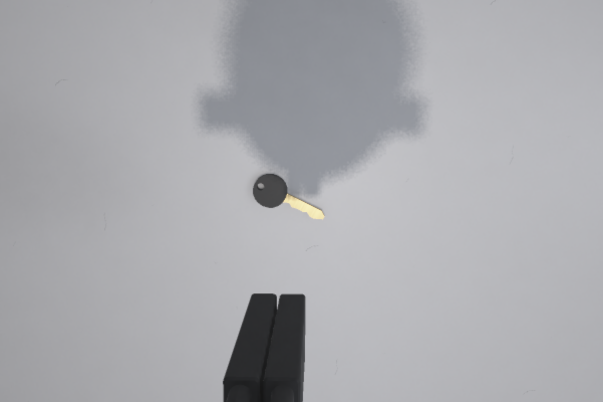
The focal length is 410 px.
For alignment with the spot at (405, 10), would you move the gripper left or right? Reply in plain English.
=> The side of the gripper that the spot at (405, 10) is on is the right.
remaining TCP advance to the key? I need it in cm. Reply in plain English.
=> The approach depth from the fingertips to the key is about 10.5 centimeters.
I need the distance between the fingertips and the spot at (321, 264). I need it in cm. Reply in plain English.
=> The separation between the fingertips and the spot at (321, 264) measures 11.4 centimeters.
